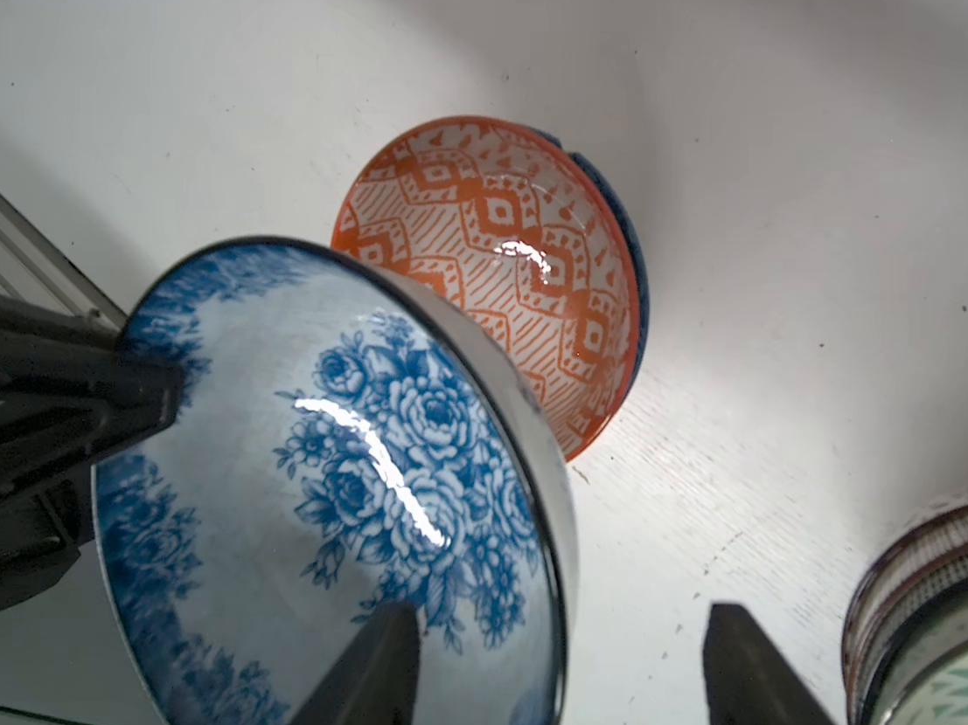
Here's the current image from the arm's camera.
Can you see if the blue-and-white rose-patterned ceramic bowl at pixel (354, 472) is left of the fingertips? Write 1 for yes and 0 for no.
1

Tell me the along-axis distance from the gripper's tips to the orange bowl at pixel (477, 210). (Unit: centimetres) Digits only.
12.5

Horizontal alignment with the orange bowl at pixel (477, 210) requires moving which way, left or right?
left

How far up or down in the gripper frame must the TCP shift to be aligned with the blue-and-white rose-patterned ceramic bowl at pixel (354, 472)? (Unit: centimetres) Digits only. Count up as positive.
-2.3

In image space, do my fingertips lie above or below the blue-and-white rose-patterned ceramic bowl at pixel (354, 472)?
below

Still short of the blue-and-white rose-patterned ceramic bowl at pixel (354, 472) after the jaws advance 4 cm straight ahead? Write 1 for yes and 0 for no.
1

